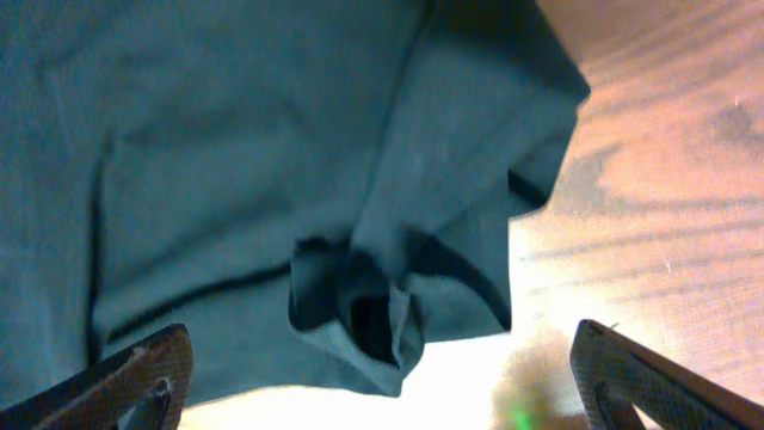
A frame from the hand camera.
Prompt: Left or right: where is the garment at (279, 155) relative to the jaws? Reply in plain English.
Response: Easy: left.

Prompt: How far ahead of the fingertips is the garment at (279, 155), measured along the gripper's pointing direction, in inches? Reply in plain English.
Response: That'd be 6.2 in.

